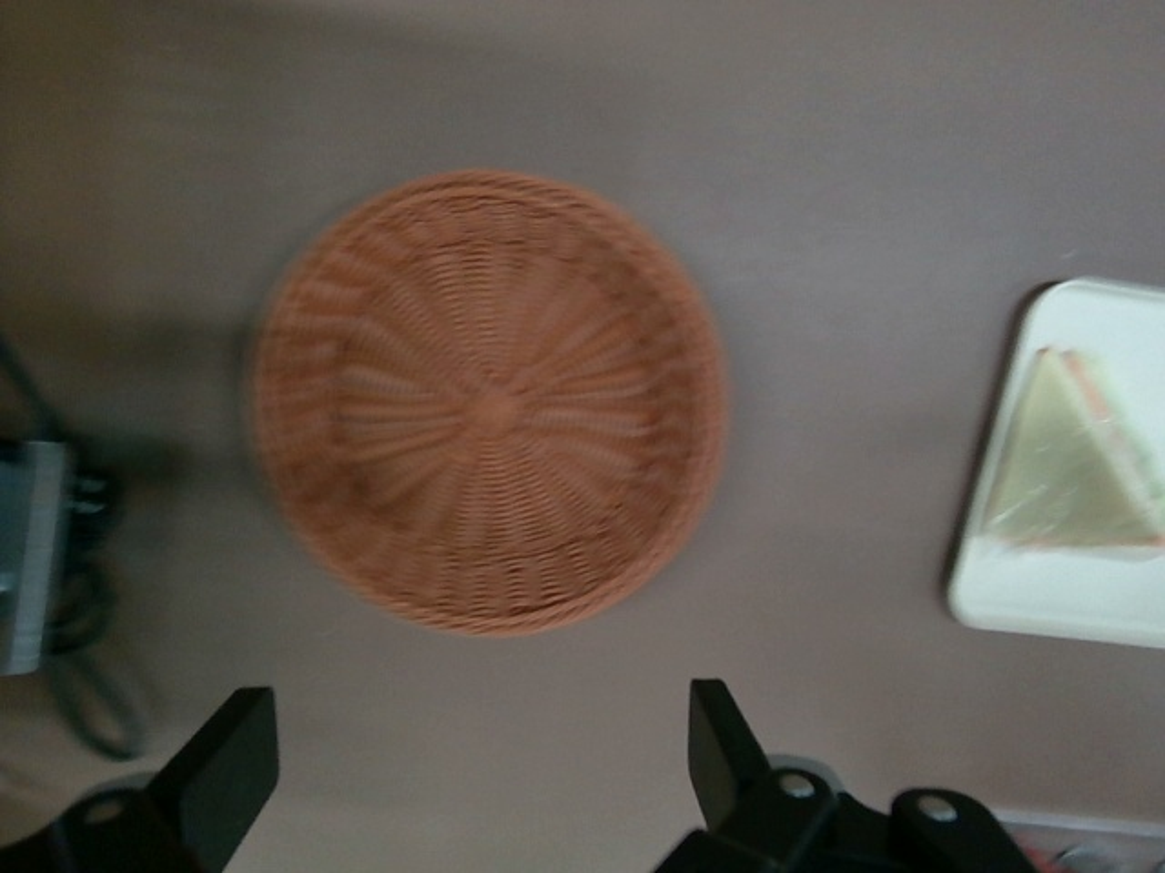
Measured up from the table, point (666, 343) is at 1.4 inches.
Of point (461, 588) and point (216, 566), point (216, 566) is lower.
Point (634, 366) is 0.6 inches above the table.
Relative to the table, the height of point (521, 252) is 0.6 inches.
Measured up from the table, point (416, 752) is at 0.0 inches.
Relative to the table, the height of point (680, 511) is 2.3 inches.
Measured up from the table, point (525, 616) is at 2.1 inches.
